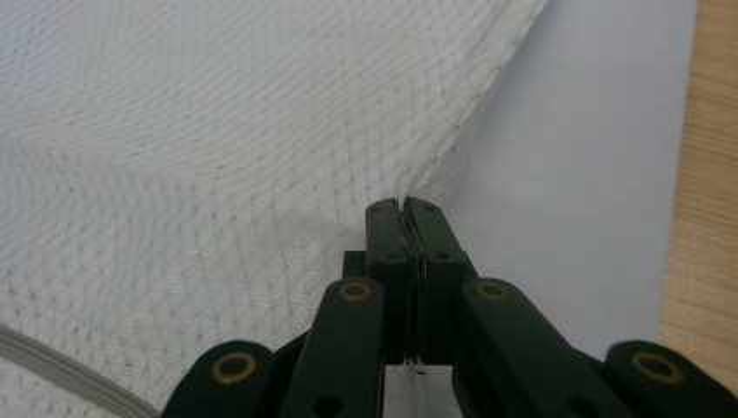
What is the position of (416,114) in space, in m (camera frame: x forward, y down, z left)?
(0.145, -0.036, -0.019)

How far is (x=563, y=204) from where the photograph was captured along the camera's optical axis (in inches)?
5.78

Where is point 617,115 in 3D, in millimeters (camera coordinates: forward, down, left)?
(156, -39, -103)

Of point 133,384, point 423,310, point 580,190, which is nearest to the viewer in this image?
point 423,310

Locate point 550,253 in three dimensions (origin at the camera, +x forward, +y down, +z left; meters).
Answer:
(0.142, 0.017, -0.069)

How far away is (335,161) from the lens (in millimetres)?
143

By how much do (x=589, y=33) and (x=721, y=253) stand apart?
0.343 feet

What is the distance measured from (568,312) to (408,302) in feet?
0.28

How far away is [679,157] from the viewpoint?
14.8 centimetres

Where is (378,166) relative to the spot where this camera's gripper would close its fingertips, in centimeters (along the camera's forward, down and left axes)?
(2.4, -2.2, 0.5)

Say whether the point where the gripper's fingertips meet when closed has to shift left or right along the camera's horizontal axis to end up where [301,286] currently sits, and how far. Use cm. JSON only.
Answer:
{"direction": "left", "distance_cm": 3.0}

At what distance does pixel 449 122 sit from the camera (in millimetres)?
136

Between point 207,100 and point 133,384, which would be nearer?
point 133,384

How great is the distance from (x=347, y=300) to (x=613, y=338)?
0.11m

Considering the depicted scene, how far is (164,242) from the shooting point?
140mm

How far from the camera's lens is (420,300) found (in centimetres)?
7.9

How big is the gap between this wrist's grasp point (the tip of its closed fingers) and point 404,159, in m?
0.03

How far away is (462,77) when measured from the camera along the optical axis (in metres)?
0.15

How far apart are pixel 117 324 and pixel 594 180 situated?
0.593ft

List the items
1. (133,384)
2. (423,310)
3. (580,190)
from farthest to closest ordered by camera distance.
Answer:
(580,190)
(133,384)
(423,310)

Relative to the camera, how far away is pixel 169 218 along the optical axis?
146mm

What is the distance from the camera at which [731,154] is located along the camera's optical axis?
147 mm

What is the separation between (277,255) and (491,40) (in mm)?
126

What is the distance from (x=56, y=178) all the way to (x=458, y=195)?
0.554 feet

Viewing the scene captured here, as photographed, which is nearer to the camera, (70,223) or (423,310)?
(423,310)

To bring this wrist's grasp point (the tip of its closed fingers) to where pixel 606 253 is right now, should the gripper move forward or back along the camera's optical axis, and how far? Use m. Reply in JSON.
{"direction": "forward", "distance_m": 0.028}
